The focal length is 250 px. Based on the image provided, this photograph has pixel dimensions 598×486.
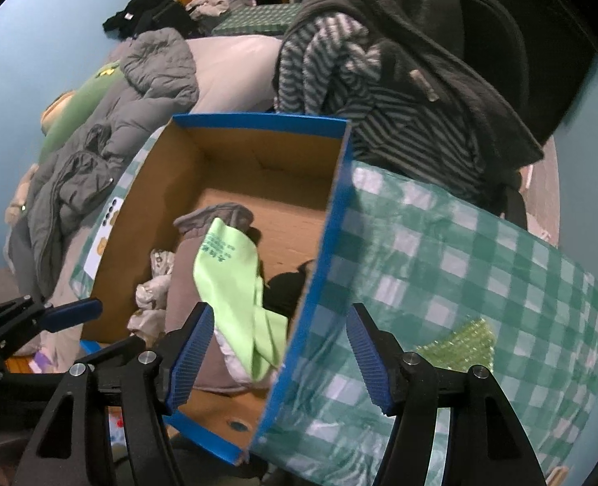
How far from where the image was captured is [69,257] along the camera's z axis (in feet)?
2.453

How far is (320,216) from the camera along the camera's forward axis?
0.994 ft

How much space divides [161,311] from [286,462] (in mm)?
245

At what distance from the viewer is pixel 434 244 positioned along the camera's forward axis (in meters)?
0.268

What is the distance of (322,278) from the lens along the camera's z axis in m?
0.237

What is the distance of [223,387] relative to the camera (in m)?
0.240

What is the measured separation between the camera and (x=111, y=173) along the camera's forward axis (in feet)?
2.394

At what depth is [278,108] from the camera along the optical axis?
18.75 inches

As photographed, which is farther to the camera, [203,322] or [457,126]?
[457,126]

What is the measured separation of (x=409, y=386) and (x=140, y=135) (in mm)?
974

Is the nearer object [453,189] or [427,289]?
[427,289]

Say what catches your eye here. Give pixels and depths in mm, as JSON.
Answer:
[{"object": "desk", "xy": [436, 241], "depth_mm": 269}]

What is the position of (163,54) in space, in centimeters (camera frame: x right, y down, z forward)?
(-62.3, -90.7, 83.6)

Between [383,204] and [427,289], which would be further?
[383,204]

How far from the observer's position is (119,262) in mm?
247

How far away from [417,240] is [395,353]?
222 millimetres

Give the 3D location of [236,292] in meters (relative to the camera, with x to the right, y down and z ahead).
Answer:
(-0.058, 0.046, 0.227)

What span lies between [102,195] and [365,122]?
91.2 cm
